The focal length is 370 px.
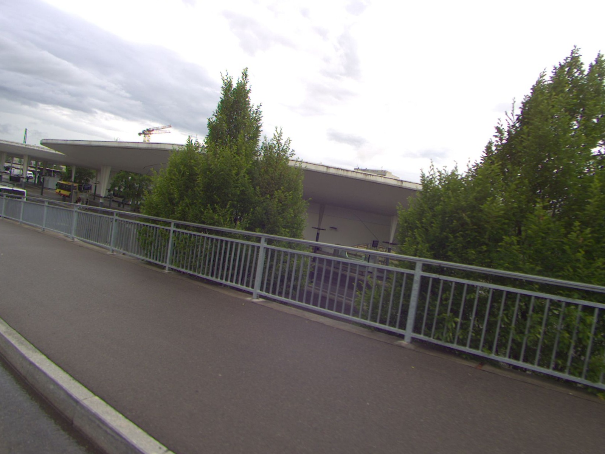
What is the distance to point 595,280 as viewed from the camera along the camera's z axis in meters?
3.41

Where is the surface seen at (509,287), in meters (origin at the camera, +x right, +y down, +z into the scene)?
(2.19, 0.62, 3.82)

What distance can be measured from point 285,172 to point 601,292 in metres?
5.47

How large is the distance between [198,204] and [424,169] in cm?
410

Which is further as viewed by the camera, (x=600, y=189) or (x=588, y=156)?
(x=588, y=156)

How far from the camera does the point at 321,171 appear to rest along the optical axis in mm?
15672

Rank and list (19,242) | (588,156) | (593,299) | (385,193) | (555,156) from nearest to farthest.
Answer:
(593,299)
(588,156)
(555,156)
(19,242)
(385,193)

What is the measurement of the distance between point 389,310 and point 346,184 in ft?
36.0

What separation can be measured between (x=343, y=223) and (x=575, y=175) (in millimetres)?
50398

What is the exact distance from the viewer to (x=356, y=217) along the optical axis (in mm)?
52810

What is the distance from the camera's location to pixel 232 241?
20.4 ft

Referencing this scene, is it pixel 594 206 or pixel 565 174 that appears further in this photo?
pixel 565 174

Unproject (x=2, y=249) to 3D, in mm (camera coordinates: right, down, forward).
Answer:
(-6519, 475, 8442)

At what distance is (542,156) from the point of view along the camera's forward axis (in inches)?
165

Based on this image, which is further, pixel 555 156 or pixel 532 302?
pixel 555 156

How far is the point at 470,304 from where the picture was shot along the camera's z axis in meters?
4.16

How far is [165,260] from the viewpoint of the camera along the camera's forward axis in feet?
24.7

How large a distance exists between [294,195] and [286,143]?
1.04m

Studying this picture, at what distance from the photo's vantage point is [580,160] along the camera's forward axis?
3.91 m

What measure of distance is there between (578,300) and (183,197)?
21.2ft

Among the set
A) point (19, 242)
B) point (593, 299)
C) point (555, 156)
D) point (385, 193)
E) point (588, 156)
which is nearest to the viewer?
point (593, 299)

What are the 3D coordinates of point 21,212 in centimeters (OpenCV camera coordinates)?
(-1005, -49, 1392)

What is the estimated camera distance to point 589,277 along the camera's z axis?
347cm
